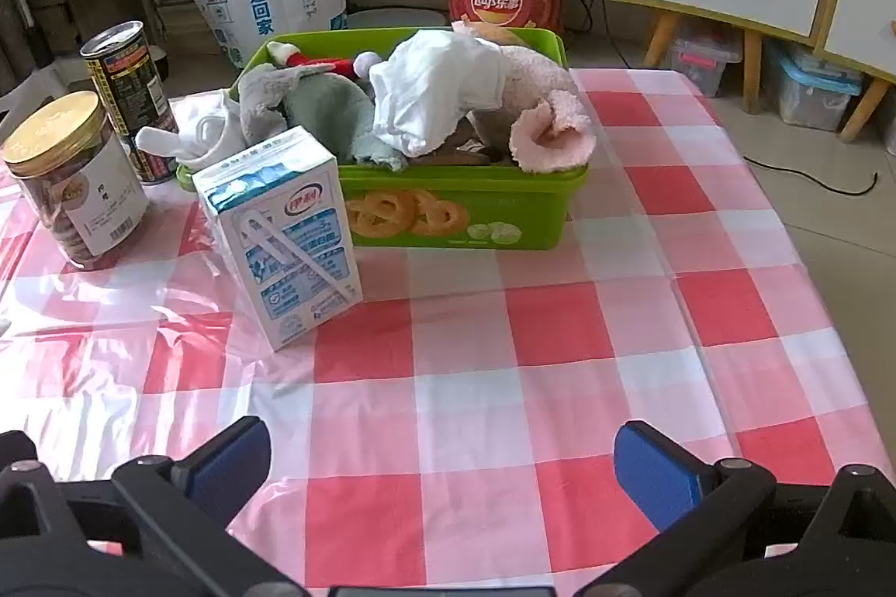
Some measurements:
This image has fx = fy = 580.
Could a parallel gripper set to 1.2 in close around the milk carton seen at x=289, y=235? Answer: no
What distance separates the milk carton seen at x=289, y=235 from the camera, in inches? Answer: roughly 10.7 in
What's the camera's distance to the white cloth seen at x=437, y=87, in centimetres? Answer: roughly 27.8 cm
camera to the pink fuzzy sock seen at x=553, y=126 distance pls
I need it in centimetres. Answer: roughly 30.8 cm
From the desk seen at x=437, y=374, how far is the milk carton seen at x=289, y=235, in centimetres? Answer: roughly 10.4 cm
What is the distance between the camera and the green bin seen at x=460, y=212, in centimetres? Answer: roughly 33.4 cm
